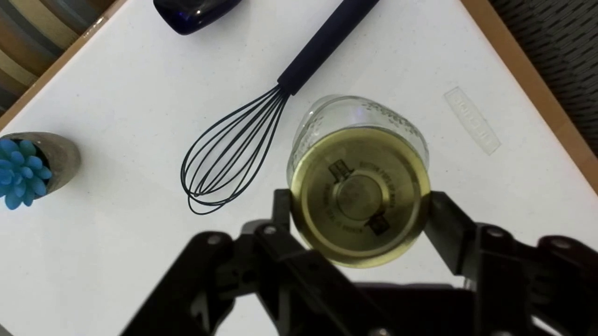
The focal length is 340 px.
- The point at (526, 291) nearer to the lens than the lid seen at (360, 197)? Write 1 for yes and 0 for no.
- 1
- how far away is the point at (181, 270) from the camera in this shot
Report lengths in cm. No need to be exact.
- The point at (181, 270) has a depth from the camera of 10 centimetres.
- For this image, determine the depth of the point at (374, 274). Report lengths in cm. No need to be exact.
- Seen from the camera, the point at (374, 274) lies at a depth of 38 centimetres.
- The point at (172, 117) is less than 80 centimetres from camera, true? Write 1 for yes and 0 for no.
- 1
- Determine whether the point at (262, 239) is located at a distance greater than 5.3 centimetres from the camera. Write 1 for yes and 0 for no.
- 1
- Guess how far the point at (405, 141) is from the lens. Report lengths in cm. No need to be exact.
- In this image, the depth of the point at (405, 141) is roughly 15 centimetres.
